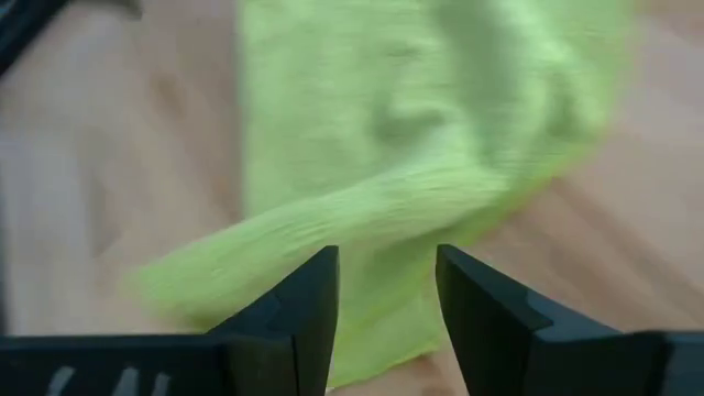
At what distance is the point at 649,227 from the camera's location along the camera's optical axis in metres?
0.14

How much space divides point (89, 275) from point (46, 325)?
0.05 meters

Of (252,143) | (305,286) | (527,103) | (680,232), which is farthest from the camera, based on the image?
(252,143)

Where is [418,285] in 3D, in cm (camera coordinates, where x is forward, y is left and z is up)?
(16.8, -2.9, -4.1)

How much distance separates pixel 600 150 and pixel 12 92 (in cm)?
59.3

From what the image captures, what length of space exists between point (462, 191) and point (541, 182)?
0.04 metres

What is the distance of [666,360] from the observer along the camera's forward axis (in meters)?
0.04

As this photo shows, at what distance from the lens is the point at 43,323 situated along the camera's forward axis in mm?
275

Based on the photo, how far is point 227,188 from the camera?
0.783ft

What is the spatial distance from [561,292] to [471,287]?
0.09 meters

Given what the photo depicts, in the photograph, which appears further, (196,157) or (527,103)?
(196,157)

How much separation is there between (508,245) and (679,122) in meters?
0.09

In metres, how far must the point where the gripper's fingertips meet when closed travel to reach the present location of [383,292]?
0.07

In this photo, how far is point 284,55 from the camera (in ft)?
0.81

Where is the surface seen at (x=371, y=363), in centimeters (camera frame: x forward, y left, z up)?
(16.5, -0.7, -7.7)

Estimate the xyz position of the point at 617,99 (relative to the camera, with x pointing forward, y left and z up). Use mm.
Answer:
(158, -117, 45)

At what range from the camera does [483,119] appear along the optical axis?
175 millimetres

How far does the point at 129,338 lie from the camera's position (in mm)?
35

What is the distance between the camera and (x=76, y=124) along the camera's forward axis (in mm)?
343

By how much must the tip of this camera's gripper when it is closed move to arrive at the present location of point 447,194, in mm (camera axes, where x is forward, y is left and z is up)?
(52, -30, 21)

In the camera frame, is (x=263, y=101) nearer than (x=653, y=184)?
No

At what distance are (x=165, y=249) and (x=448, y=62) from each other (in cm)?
21.9

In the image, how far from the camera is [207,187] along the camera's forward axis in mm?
247

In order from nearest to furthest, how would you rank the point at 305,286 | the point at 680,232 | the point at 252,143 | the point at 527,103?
the point at 305,286 → the point at 680,232 → the point at 527,103 → the point at 252,143

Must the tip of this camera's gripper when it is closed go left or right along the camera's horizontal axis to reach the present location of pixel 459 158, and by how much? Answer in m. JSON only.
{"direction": "right", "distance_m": 0.037}

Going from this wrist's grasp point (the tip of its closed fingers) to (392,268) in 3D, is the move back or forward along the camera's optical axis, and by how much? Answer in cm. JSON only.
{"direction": "forward", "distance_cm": 6.2}

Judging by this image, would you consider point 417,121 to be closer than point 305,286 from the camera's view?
No
